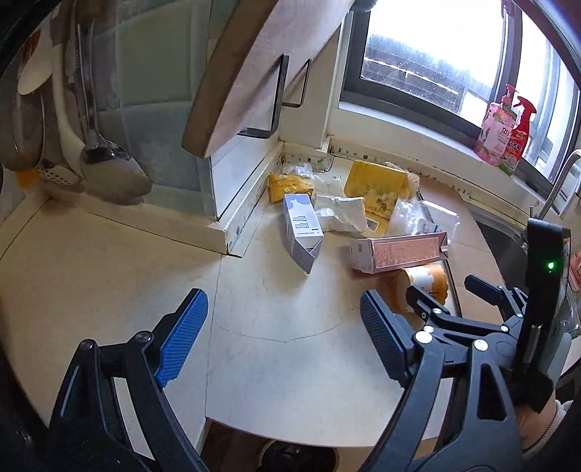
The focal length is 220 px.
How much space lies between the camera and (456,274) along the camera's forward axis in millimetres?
285

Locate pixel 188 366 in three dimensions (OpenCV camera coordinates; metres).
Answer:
(-0.096, 0.134, 0.176)

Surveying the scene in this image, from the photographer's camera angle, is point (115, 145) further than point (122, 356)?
Yes

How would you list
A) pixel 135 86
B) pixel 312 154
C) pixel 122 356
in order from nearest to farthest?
pixel 122 356 < pixel 135 86 < pixel 312 154

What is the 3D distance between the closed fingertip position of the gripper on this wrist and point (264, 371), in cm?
11.7

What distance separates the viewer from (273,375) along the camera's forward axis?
18.3 centimetres

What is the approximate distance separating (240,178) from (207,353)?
23.7 cm

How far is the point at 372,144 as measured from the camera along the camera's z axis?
1.778ft

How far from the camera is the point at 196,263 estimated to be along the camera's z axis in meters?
0.269

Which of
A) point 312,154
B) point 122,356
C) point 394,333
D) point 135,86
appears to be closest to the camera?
point 122,356

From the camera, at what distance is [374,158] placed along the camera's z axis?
1.835 ft

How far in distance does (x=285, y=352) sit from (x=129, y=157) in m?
0.301

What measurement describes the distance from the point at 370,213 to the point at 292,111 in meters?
0.293

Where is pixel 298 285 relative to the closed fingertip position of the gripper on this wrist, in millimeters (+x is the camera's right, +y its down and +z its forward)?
(15, 31, 133)

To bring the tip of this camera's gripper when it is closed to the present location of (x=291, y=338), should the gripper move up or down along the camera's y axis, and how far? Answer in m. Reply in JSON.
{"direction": "down", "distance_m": 0.077}

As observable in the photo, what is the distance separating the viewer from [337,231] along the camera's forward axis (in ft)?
1.107

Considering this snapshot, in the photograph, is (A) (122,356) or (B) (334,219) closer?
(A) (122,356)

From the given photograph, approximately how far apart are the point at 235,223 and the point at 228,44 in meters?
0.217

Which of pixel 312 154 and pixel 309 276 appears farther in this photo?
pixel 312 154

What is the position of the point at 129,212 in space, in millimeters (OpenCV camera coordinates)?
(-239, -27, 283)

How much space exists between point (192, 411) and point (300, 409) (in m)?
0.101

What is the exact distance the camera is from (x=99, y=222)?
11.61 inches

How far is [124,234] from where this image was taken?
11.26 inches

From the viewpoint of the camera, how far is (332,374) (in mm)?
187

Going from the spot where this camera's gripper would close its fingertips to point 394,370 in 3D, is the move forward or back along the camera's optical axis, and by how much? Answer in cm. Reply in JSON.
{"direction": "back", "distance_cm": 6.3}

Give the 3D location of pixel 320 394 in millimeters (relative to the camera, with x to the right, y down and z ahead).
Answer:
(33, 157, 172)

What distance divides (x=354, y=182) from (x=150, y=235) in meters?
0.333
